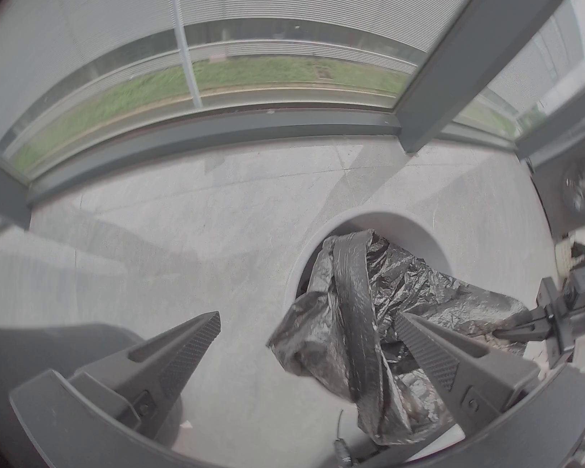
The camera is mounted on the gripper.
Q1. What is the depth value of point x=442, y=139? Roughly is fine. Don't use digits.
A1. twenty-four inches

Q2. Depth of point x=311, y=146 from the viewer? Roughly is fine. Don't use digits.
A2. twenty inches

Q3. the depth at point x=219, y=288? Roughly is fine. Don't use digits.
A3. fifteen inches

